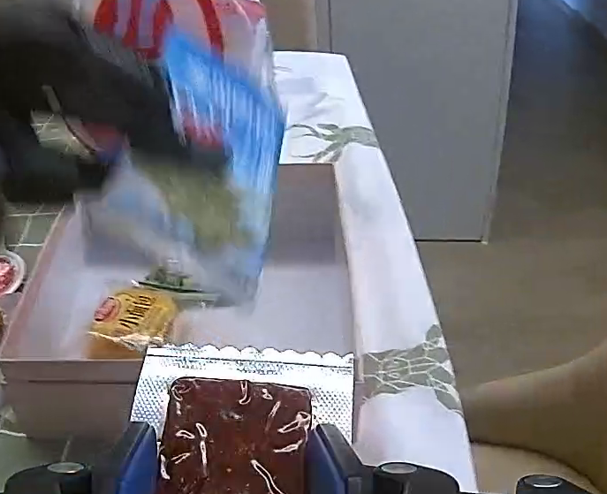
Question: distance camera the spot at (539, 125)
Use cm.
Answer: 240.2 cm

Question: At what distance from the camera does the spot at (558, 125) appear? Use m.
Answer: 2.412 m

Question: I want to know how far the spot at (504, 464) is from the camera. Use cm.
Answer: 71.9 cm

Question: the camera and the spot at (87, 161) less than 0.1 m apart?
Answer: no

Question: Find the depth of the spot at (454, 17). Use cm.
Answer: 144.8 cm

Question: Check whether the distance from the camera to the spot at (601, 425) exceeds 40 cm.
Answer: yes

